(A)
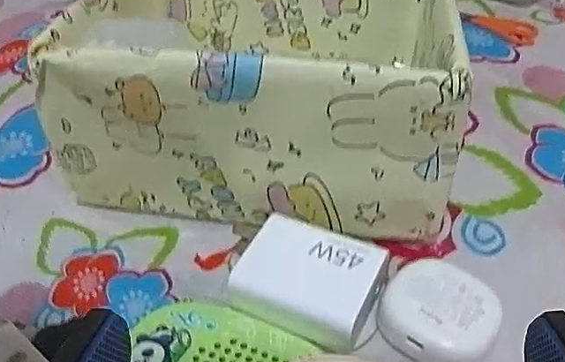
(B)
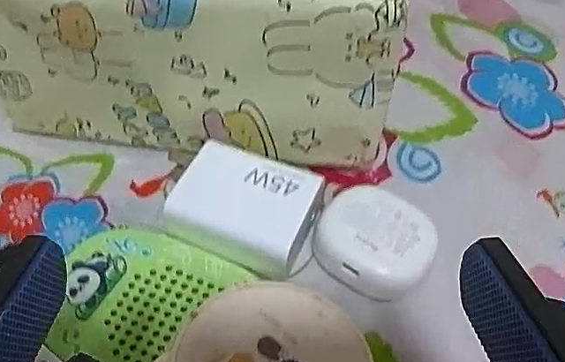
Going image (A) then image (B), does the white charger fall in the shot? No
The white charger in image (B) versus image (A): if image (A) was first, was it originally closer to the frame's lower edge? Yes
